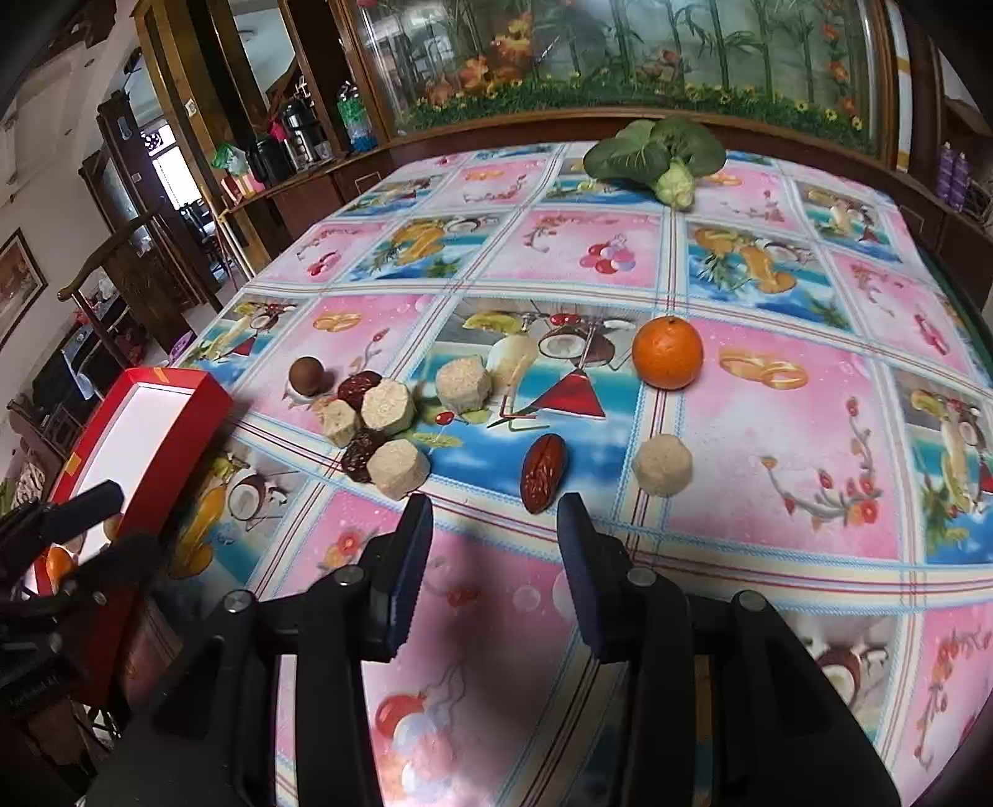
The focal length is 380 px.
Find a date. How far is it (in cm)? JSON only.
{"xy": [546, 458], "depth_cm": 14.3}
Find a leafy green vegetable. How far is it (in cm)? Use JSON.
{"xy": [663, 155], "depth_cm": 26.0}
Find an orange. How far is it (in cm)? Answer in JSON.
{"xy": [667, 354], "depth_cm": 14.8}
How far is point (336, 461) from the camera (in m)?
0.183
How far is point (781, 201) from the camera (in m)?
0.272
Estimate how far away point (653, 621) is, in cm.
6.1
